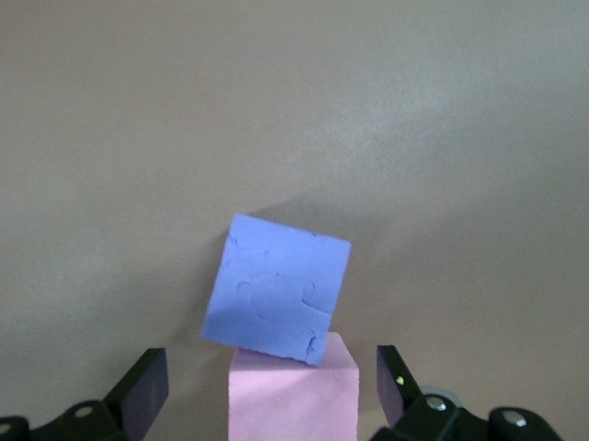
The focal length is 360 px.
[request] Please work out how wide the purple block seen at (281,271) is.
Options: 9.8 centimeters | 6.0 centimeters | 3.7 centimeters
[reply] 6.0 centimeters
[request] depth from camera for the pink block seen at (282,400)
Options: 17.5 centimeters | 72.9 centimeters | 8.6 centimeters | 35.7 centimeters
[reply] 17.5 centimeters
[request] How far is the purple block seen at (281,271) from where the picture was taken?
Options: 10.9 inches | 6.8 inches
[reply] 6.8 inches
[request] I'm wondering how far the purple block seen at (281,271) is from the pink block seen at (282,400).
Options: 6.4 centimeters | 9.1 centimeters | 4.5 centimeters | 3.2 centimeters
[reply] 6.4 centimeters
